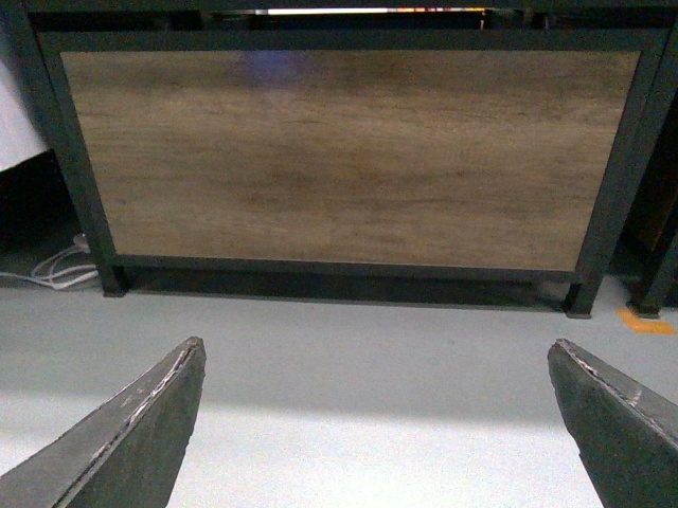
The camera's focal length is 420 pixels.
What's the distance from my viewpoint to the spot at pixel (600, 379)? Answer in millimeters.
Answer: Maybe 82 mm.
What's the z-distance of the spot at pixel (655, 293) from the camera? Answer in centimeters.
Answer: 90.8 cm or so.
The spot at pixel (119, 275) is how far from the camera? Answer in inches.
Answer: Depth: 38.3 in.
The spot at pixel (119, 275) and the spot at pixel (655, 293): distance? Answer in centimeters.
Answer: 119.9 cm
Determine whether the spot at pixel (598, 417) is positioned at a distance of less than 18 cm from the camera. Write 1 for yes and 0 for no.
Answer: 1
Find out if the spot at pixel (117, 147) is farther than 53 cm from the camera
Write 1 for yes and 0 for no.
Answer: 1
